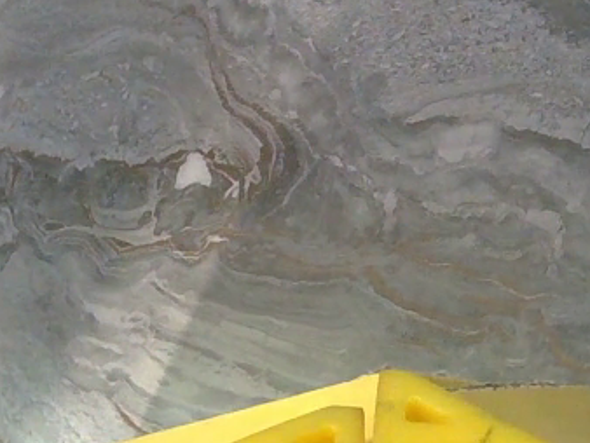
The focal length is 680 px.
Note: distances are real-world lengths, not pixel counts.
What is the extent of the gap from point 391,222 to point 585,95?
8.5 cm

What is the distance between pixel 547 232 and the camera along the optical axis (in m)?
0.228

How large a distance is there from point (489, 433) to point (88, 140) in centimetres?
33.1

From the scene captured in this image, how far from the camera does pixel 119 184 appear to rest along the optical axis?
35.1cm

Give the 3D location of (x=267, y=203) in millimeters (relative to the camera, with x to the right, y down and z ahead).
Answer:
(-11, -8, 296)

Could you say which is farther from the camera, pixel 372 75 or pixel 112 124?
pixel 112 124

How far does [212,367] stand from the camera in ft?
0.961

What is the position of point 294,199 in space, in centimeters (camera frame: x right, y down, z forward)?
(0.0, -1.0, 29.0)

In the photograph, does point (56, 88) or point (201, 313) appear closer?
point (201, 313)

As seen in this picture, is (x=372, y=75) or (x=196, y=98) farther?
(x=196, y=98)

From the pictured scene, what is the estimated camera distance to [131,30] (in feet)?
1.230

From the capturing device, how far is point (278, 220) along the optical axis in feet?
0.956

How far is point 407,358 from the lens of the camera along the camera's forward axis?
247mm

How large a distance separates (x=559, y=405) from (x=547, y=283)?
0.039 metres

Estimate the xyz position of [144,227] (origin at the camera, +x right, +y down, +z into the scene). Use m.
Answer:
(-0.071, 0.002, 0.334)

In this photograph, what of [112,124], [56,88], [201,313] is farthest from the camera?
[56,88]

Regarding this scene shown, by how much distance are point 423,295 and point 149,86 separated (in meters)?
0.189

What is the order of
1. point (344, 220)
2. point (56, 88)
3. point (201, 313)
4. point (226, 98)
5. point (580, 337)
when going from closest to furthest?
point (580, 337) → point (344, 220) → point (201, 313) → point (226, 98) → point (56, 88)

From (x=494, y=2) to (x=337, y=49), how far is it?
71mm

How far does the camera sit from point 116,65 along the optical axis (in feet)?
1.231

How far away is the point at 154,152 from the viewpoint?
0.342 metres

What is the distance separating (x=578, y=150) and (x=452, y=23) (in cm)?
7.6

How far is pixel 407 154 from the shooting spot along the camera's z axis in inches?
10.42
